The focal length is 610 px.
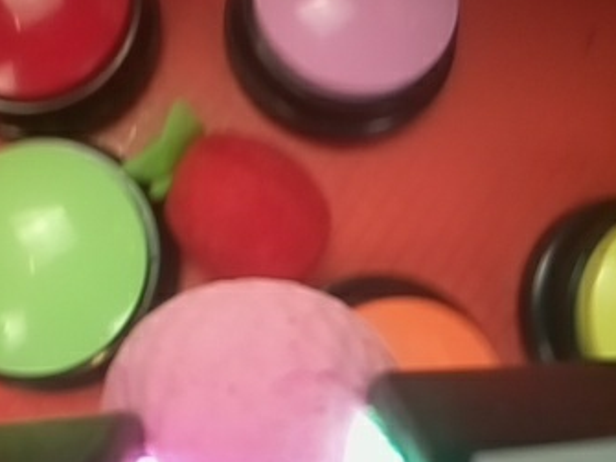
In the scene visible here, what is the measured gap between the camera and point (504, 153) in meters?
0.244

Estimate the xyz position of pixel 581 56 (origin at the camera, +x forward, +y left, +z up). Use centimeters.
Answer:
(25.3, -11.2, 7.2)

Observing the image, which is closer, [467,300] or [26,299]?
[26,299]

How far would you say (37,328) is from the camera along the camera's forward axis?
181 millimetres

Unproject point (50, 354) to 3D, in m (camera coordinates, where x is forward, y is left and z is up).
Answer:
(0.182, 0.080, -0.038)

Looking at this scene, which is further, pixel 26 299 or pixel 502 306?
pixel 502 306

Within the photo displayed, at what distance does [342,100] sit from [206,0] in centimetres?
6.8

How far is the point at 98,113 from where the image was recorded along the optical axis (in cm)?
21.0

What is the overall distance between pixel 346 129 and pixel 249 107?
0.037 metres

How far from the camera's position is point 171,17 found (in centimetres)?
22.7

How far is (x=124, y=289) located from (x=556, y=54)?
194 mm

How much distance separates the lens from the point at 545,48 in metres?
0.251

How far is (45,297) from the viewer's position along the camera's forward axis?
0.182 meters

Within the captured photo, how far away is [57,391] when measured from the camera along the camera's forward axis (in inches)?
8.04

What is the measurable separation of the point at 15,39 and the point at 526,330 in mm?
204

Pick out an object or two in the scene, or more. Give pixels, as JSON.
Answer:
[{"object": "ball", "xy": [247, 416]}]

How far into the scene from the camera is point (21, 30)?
19.0cm
